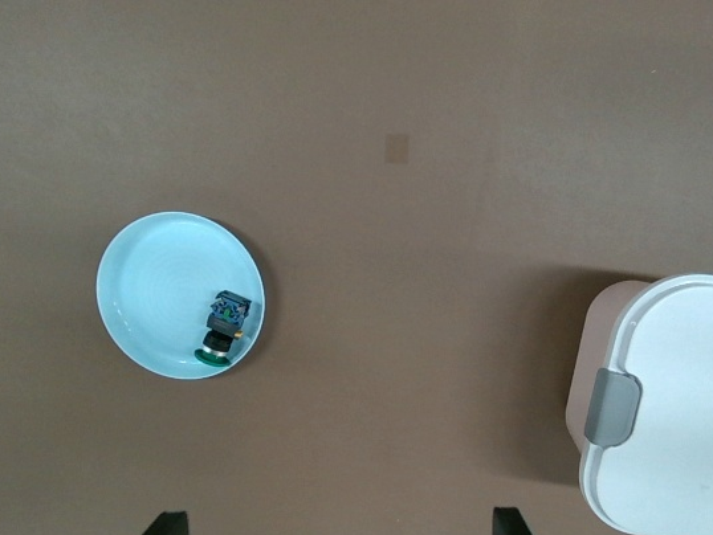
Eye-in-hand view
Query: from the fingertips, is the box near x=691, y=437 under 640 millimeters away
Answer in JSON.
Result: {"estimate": true}
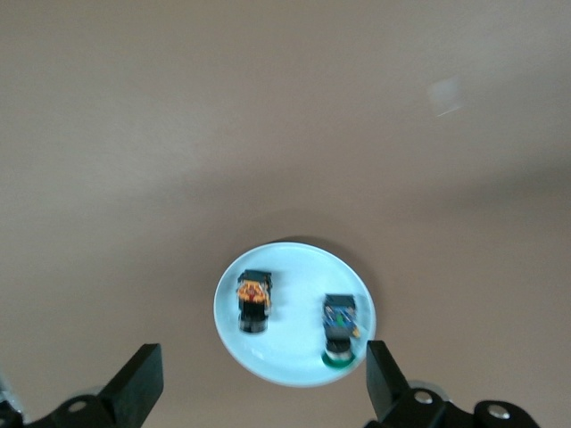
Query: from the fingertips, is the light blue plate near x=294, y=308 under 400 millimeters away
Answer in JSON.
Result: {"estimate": true}
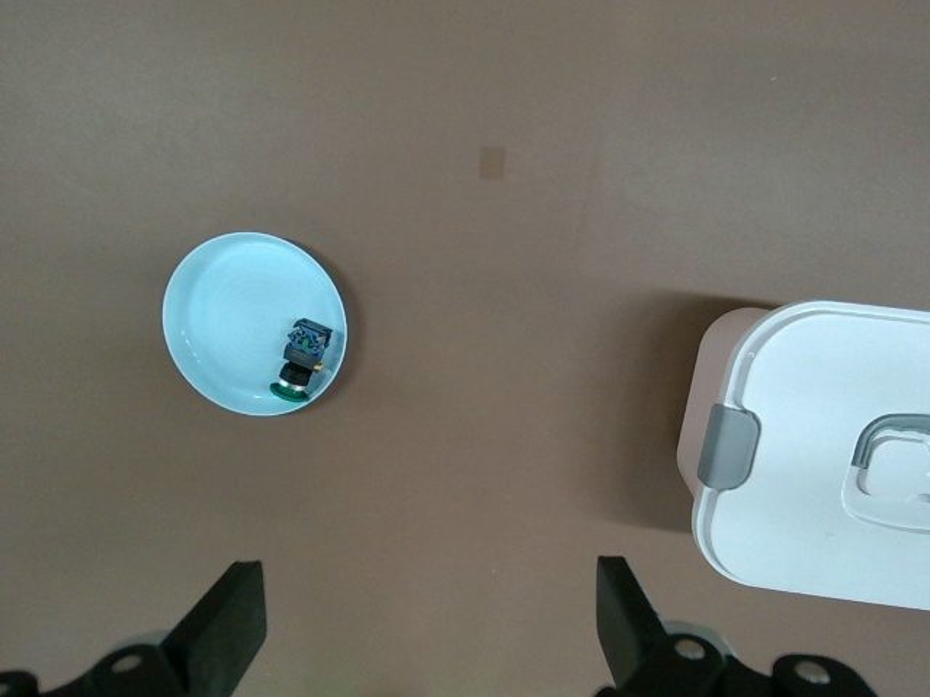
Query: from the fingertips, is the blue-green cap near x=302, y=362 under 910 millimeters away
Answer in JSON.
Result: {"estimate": true}
